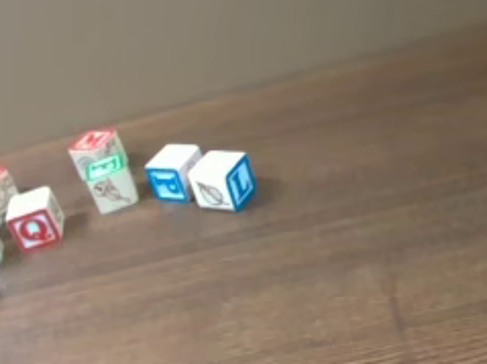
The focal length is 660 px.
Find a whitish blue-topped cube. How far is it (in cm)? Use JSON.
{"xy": [176, 159], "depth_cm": 47.2}
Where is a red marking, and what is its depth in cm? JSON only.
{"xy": [94, 139], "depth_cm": 53.6}
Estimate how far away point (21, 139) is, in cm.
63.2
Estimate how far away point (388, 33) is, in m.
0.615
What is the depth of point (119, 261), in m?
0.431
